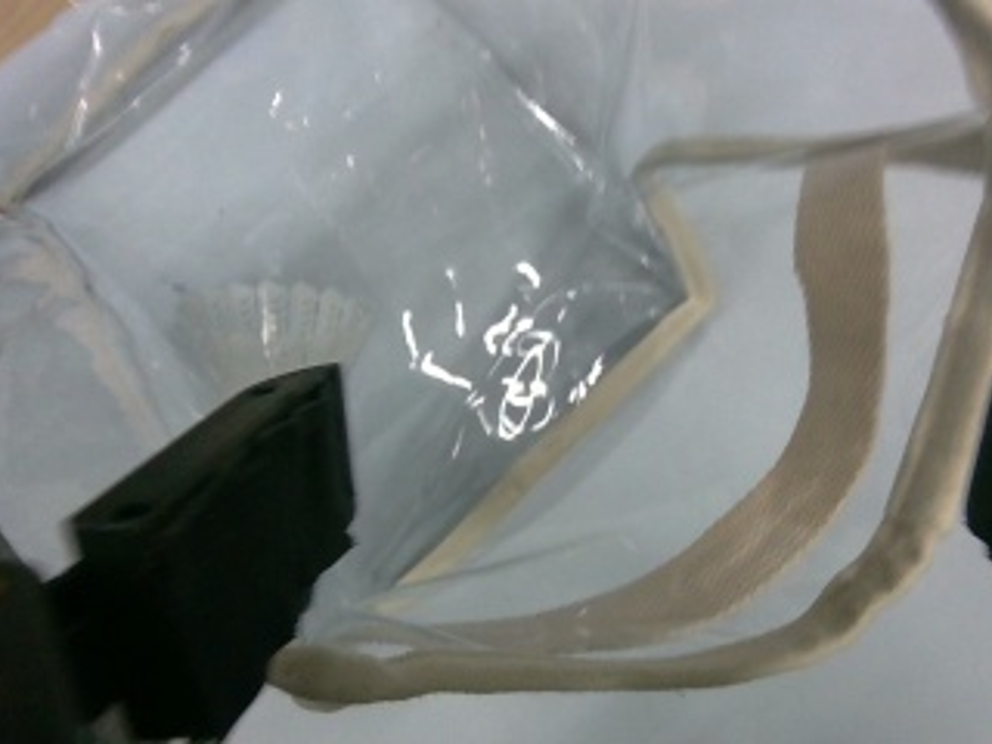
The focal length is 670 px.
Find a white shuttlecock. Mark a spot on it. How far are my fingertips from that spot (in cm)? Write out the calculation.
Where the fingertips would meet: pixel (659, 411), depth ≈ 11.2 cm
White shuttlecock: pixel (268, 330), depth ≈ 27.6 cm
Forward = object depth − fingertip depth = 27.6 − 11.2 = 16.4 cm
Right of the fingertips ≈ -14.6 cm
Down from the fingertips ≈ -2.4 cm
Distance = √(forward² + right² + down²) = √(16.4² + (-14.6)² + (-2.4)²) = 22.1 cm
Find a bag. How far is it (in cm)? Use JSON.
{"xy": [444, 193], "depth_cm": 27.9}
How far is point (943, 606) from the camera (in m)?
0.275
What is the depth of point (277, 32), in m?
0.281
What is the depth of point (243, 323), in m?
0.276
